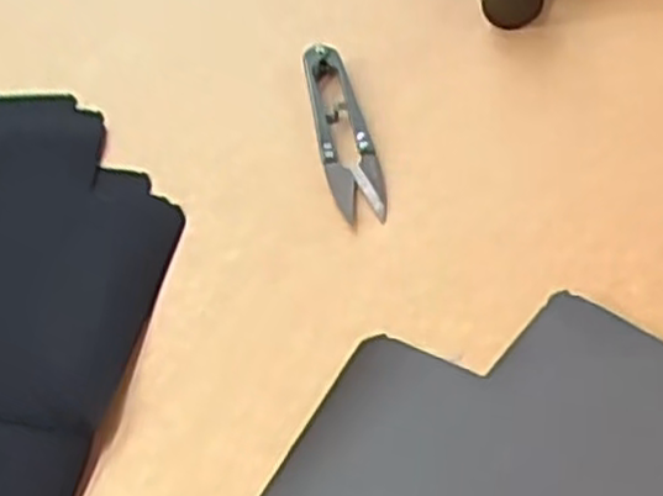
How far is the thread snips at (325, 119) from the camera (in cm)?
40.2
